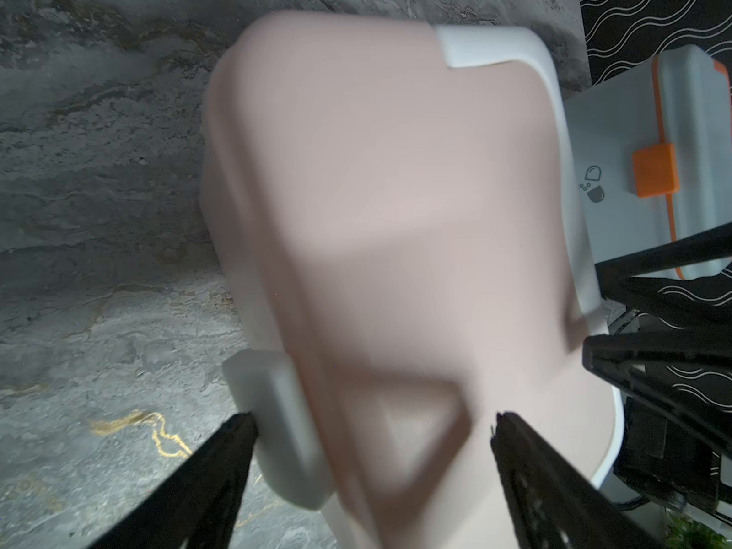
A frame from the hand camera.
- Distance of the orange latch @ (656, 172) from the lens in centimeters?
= 28.9
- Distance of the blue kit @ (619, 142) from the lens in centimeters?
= 31.5
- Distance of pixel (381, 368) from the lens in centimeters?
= 9.0
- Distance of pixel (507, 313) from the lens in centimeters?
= 11.4
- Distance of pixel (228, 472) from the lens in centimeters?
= 8.4
